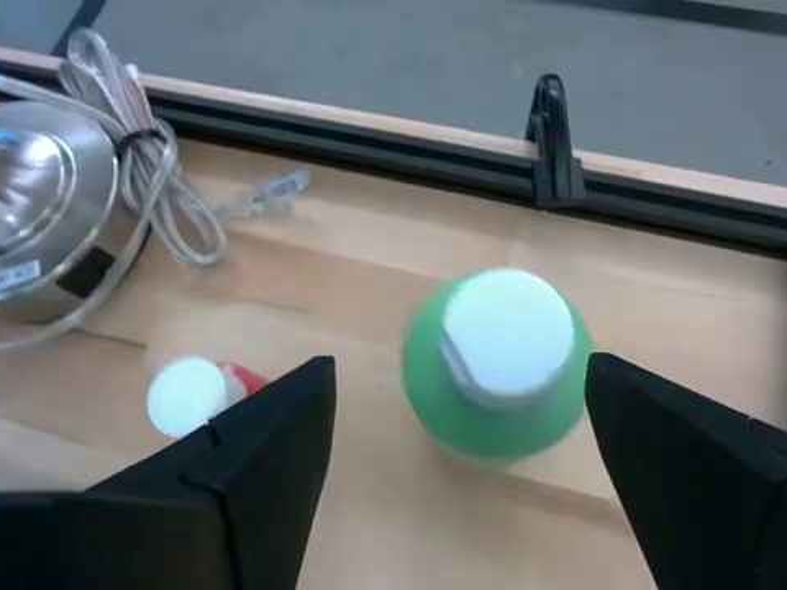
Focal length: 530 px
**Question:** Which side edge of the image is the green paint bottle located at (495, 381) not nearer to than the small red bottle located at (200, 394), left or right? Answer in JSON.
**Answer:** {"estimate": "left"}

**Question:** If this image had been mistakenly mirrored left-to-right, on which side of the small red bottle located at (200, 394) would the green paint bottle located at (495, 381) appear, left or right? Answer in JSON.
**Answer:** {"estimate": "left"}

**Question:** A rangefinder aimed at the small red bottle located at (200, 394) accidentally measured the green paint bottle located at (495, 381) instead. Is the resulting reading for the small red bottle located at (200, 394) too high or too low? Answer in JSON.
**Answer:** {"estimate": "too low"}

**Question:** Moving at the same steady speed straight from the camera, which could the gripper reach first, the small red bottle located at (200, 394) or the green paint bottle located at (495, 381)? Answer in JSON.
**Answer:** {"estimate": "the green paint bottle"}

